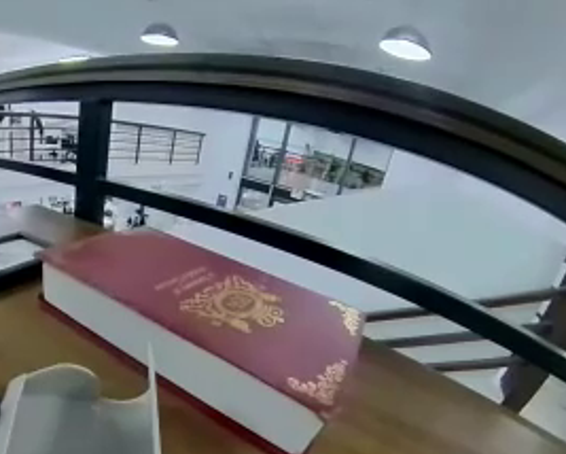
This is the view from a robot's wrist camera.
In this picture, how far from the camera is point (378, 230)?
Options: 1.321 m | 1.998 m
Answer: 1.998 m
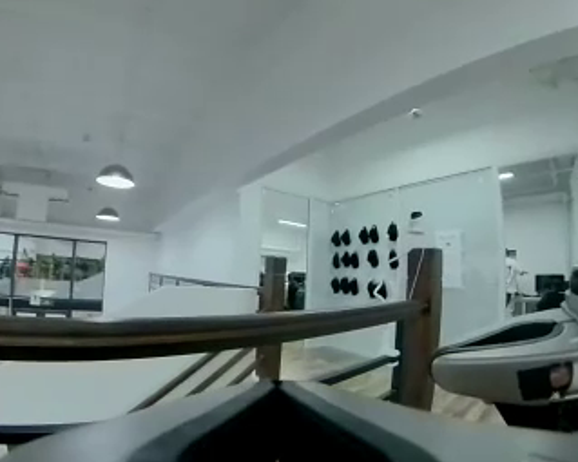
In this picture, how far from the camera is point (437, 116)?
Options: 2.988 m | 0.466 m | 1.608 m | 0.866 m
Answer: 2.988 m
